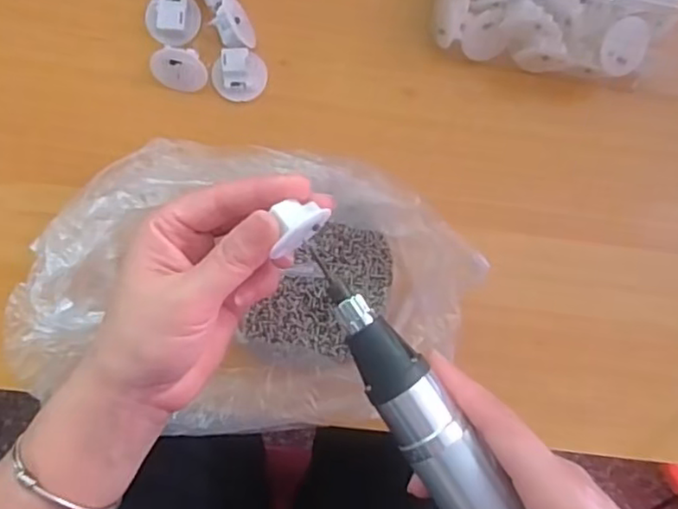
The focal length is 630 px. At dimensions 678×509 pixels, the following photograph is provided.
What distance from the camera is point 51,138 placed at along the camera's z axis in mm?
383

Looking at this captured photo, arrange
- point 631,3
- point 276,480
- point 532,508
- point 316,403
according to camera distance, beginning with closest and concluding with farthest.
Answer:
1. point 532,508
2. point 316,403
3. point 631,3
4. point 276,480

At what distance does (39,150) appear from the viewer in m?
0.382

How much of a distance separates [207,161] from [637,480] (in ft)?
2.895

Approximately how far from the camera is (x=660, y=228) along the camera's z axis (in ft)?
1.416

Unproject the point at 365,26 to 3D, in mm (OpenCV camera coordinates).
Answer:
(16, -143, 398)

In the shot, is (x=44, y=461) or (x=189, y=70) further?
(x=189, y=70)

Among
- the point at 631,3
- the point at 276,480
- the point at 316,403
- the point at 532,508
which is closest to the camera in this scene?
the point at 532,508

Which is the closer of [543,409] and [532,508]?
[532,508]

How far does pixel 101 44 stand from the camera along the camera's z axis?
0.389 meters

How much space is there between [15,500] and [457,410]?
197 mm

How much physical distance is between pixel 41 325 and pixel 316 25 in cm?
24.0

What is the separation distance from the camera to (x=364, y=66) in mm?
400

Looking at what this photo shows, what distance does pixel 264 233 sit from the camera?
26.7 centimetres

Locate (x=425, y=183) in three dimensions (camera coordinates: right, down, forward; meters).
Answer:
(0.055, -0.045, 0.404)

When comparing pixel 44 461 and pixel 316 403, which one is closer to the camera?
pixel 44 461

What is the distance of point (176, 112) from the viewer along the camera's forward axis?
0.388 m

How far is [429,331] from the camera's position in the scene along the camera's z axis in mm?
346

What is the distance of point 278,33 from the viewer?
1.303 feet

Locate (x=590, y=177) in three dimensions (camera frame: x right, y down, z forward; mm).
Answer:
(167, -52, 426)

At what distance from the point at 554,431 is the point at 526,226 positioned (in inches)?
5.09

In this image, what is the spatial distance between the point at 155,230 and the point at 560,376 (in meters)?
0.268

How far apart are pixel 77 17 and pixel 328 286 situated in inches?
8.95
